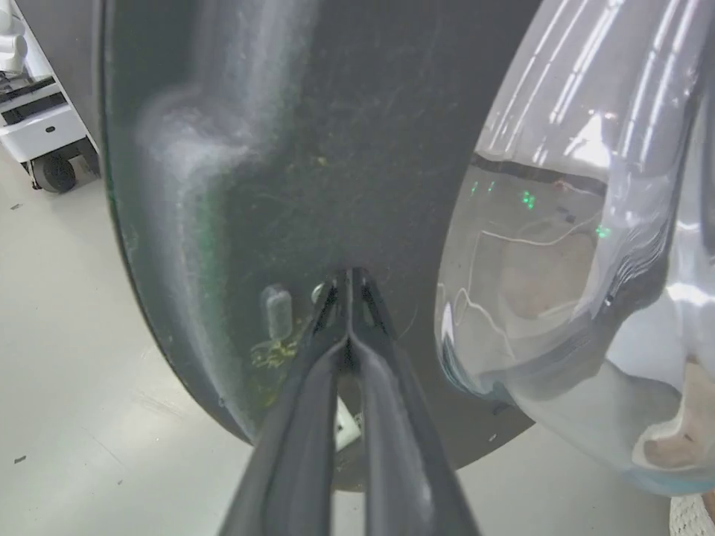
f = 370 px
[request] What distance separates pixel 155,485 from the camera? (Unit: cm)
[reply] 58 cm
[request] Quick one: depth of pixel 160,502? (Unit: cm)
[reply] 56 cm
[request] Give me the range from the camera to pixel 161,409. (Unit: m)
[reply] 0.68 m
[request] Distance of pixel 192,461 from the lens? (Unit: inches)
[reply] 24 in
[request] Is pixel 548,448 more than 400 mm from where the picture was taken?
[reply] Yes
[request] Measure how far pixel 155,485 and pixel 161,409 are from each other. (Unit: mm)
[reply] 136 mm
